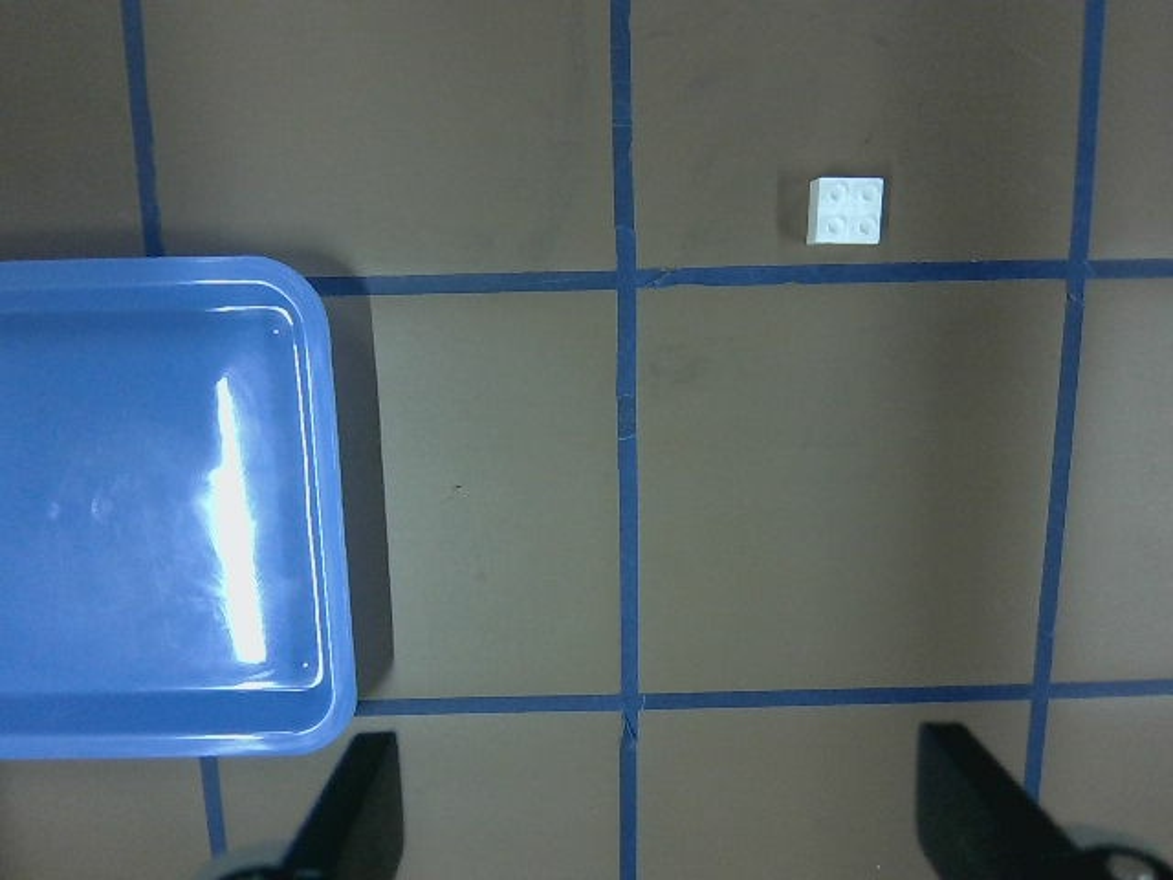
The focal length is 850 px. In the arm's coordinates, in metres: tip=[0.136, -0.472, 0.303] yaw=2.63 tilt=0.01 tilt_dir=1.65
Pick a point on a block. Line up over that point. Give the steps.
Block: pixel (845, 211)
Spot straight below the gripper: (610, 478)
Offset right in the picture: about 0.119 m
Offset up in the picture: about 0.136 m
Picture right, in the arm's axes = (cos(yaw), sin(yaw)) = (cos(2.63), sin(2.63)) = (-0.872, 0.490)
Picture up, in the arm's axes = (-sin(yaw), cos(yaw)) = (-0.490, -0.872)
Move = offset right * picture right + offset up * picture up = 0.119 * (-0.872, 0.490) + 0.136 * (-0.490, -0.872) = (-0.170, -0.060) m
Goal = tip + move = (0.136, -0.472) + (-0.170, -0.060) = (-0.034, -0.532) m
Distance to move = sqrt((-0.170)^2 + (-0.060)^2) = 0.180 m
Lined up already (within 0.02 m)? 0.180 >= 0.02, so no
